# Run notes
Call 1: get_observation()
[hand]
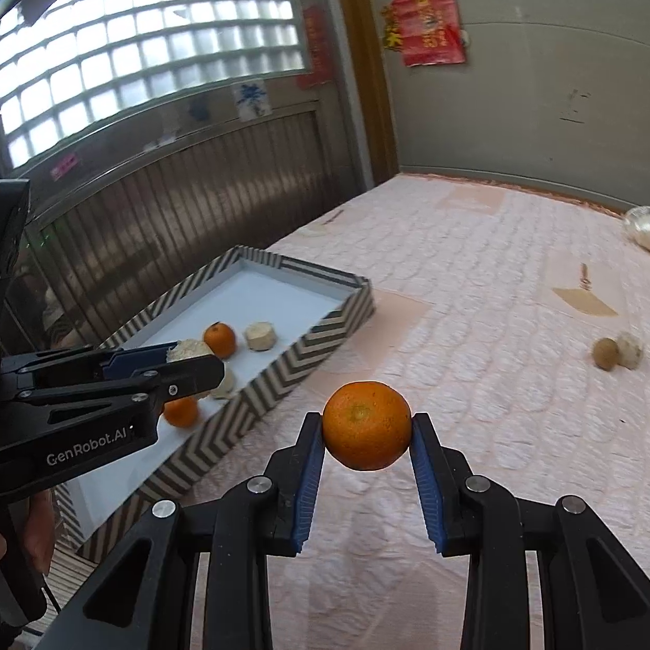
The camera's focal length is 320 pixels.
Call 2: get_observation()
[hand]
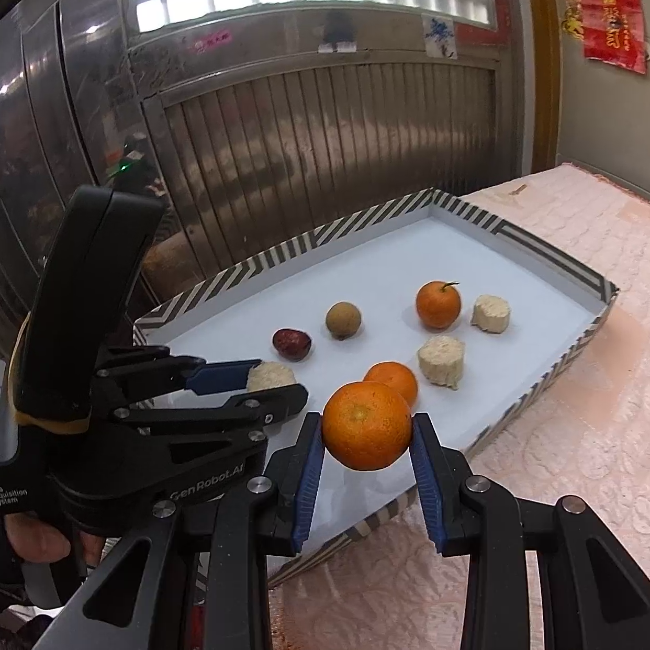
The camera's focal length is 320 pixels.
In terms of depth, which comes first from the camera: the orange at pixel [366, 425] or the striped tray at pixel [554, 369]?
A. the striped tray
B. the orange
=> B
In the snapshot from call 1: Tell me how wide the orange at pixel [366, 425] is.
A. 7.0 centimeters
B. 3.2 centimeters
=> B
